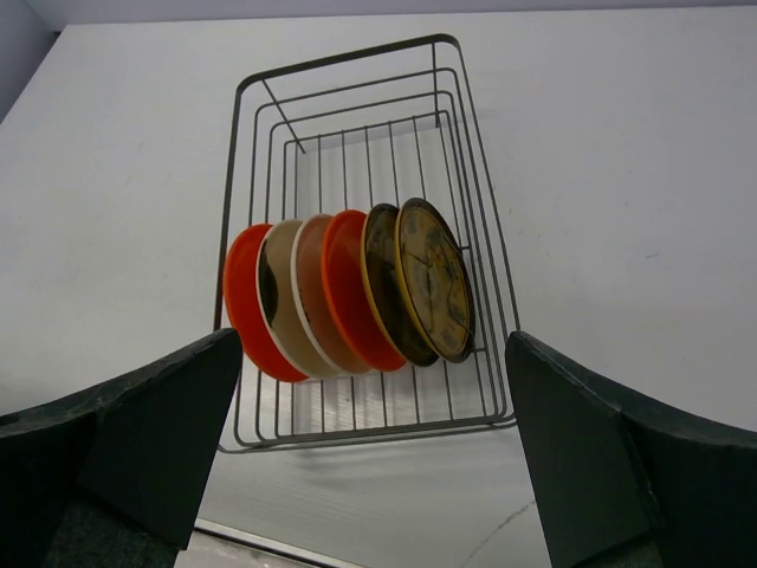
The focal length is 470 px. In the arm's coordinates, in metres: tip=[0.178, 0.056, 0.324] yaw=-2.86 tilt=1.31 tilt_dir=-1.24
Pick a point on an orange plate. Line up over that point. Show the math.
Orange plate: at (240, 289)
Spot straight below the gripper: (453, 442)
Gap right in the image ≈ -0.159 m
Gap up in the image ≈ 0.110 m
Image right, in the arm's axes = (cos(yaw), sin(yaw)) = (cos(-2.86), sin(-2.86)) = (-0.961, -0.278)
Image up, in the arm's axes = (-sin(yaw), cos(yaw)) = (0.278, -0.961)
Move = gap right × image right + gap up × image up = -0.159 × (-0.961, -0.278) + 0.110 × (0.278, -0.961) = (0.183, -0.062) m
Goal = tip + move = (0.178, 0.056) + (0.183, -0.062) = (0.361, -0.006) m
Distance to move = √(0.183² + (-0.062)²) = 0.193 m
Lined up before moving (within 0.02 m)? 0.193 ≥ 0.02, so no
